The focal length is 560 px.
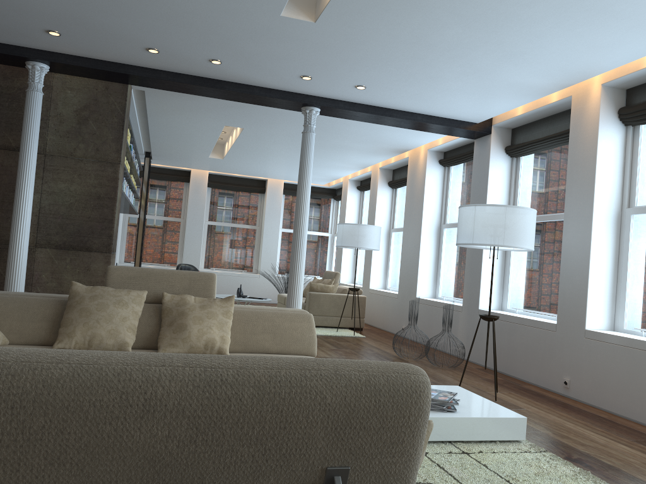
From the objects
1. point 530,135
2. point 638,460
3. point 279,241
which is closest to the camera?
point 638,460

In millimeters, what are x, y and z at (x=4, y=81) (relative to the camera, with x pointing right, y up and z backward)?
(-3384, 1704, -5937)

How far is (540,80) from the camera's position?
5328 millimetres

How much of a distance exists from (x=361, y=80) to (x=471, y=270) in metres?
2.93

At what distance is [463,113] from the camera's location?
6647 mm

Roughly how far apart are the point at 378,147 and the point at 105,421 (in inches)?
334

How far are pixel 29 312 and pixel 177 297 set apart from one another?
0.96 meters

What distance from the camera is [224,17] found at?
14.8ft

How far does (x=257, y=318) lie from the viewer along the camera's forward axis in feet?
13.7

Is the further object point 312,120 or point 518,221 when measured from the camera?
point 312,120

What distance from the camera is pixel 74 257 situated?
20.0 ft

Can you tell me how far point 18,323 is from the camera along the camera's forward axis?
3.69 meters

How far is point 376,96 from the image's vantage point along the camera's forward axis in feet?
20.6

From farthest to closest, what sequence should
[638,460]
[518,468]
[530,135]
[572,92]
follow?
1. [530,135]
2. [572,92]
3. [638,460]
4. [518,468]

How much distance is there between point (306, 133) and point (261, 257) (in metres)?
7.27

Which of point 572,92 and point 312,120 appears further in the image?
point 312,120

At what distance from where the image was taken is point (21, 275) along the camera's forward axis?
5.70 metres

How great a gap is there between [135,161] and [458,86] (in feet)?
19.3

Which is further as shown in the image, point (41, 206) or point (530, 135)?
point (530, 135)

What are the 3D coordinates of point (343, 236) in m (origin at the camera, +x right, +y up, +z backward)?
(0.32, 0.09, -8.61)

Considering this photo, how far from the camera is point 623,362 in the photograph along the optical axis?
4.77m

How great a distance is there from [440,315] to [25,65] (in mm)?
5926

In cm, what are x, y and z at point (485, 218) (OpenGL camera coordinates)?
(143, 21, -492)
